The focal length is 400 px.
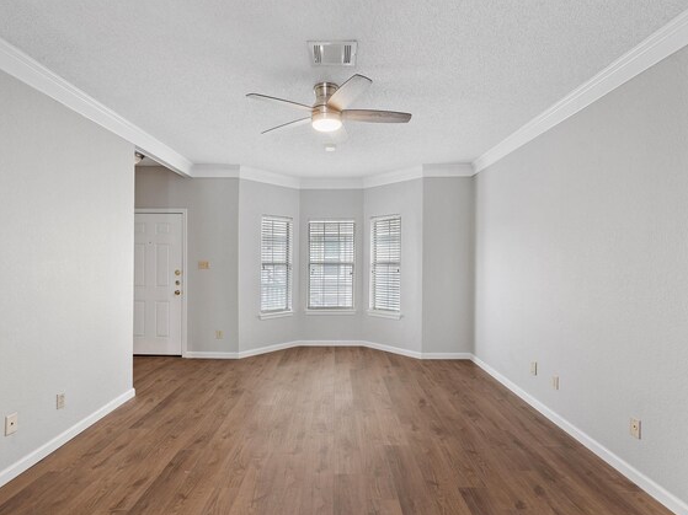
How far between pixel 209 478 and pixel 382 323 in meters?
3.92

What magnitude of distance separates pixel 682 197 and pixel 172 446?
11.7ft

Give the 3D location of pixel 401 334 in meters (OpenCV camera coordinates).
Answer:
(0.84, 1.13, 5.80)

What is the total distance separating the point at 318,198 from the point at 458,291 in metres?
2.56

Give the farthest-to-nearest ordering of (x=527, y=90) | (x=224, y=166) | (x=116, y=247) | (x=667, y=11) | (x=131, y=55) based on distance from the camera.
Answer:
(x=224, y=166), (x=116, y=247), (x=527, y=90), (x=131, y=55), (x=667, y=11)

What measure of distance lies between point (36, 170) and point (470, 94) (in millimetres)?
3163

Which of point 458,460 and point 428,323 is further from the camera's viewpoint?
point 428,323

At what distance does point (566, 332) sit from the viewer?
3247 mm

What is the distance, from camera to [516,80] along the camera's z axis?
286cm

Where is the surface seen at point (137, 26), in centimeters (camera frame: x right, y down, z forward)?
(-114, -127, 215)

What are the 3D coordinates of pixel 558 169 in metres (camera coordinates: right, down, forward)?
(1.80, -0.75, 3.41)

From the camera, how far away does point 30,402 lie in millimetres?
2574

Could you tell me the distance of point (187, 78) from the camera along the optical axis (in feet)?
9.07

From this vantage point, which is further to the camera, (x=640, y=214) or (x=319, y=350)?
(x=319, y=350)

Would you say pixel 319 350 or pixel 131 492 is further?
pixel 319 350

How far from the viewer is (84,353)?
3.14m

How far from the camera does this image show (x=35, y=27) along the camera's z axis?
2.17 metres

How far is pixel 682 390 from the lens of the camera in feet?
7.19

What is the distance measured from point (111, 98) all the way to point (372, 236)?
395cm

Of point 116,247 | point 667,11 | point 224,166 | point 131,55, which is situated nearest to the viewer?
point 667,11

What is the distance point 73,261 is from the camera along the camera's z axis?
3005 millimetres

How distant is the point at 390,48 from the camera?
2414mm

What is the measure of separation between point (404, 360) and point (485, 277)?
1554mm
